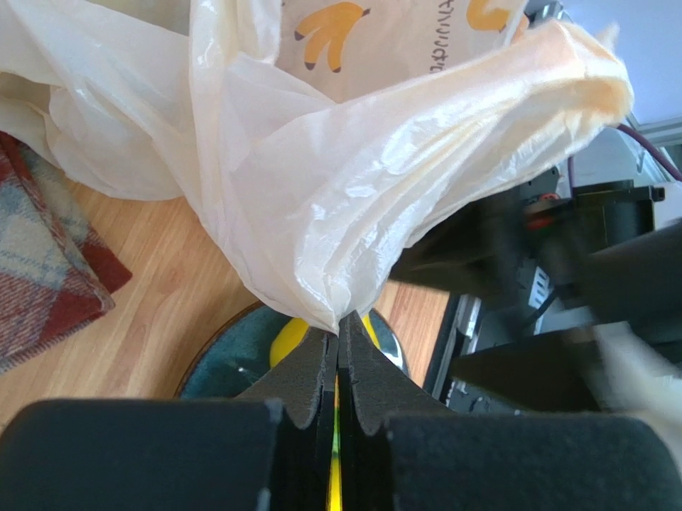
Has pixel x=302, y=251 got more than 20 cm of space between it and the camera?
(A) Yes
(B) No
B
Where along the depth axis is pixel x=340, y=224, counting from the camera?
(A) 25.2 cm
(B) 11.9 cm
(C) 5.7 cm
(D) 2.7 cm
B
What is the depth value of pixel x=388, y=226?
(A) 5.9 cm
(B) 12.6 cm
B
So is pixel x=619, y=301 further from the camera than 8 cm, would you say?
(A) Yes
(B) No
A
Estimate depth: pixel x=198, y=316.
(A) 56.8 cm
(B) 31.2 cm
B
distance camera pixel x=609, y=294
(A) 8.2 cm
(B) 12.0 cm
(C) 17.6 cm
C
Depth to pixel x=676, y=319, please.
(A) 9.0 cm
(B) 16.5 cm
B
